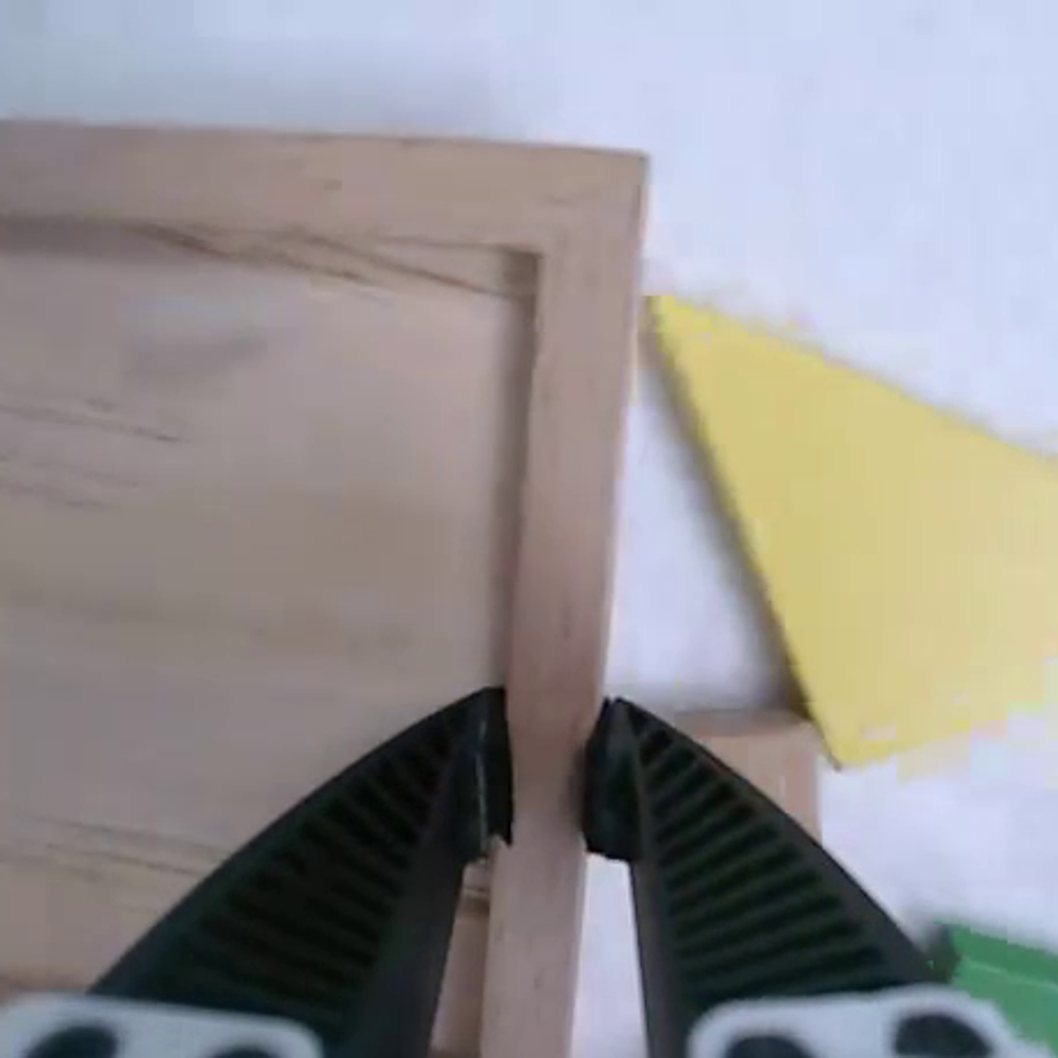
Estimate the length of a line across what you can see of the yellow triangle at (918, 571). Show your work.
Actual span ≈ 4.5 cm
Endpoints: (835, 760), (982, 428)
Apparent span = √((982 − 835)² + (760 − 428)²) = 363 px
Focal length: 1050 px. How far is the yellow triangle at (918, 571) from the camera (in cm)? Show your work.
Depth = focal length × actual span ÷ apparent span = 1050 × 4.5 ÷ 363 = 13.0 cm
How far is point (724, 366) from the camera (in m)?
0.124
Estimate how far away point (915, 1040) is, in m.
0.074
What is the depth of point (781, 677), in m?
0.141
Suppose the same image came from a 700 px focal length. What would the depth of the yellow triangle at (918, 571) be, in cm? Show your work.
Depth = focal length × actual span ÷ apparent span = 700 × 4.5 ÷ 363 = 8.7 cm
